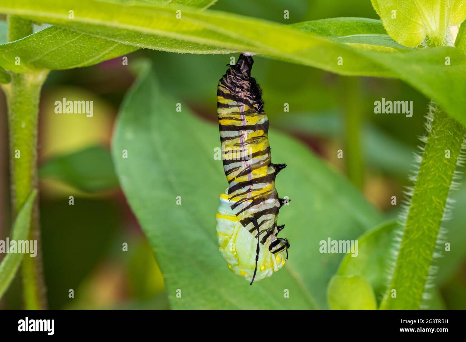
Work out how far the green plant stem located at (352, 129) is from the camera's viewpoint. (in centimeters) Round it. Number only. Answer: 18
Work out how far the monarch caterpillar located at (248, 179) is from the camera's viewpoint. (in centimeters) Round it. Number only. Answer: 11
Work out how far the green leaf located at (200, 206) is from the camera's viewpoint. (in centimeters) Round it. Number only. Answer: 13
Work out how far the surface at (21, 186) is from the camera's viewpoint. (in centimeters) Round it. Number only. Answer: 12
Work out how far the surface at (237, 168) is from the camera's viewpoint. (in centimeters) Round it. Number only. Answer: 11
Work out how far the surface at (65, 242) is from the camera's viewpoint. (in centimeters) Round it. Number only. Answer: 18
